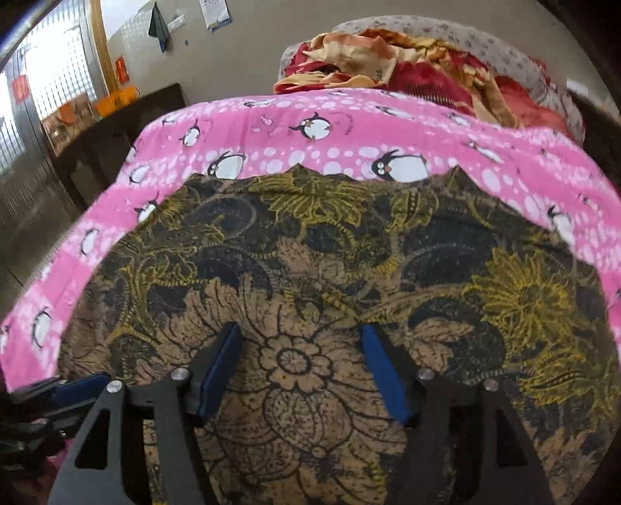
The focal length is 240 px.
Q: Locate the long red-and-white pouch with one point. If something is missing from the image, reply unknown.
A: unknown
Q: camera to the pink penguin sheet at 349,117 distance pls
If something is missing from the image, reply unknown.
A: 8.7 inches.
Q: Give the pixel coordinates of the brown flowered cloth. If something is missing from the image, reply unknown.
A: 311,272
